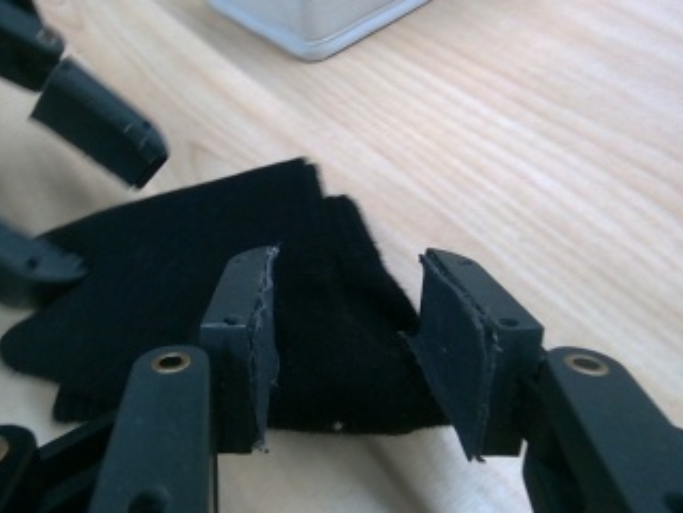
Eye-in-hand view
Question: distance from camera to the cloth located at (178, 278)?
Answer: 10.8 cm.

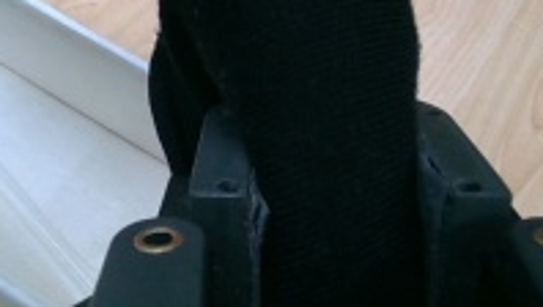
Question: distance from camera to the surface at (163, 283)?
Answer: 6.6 cm.

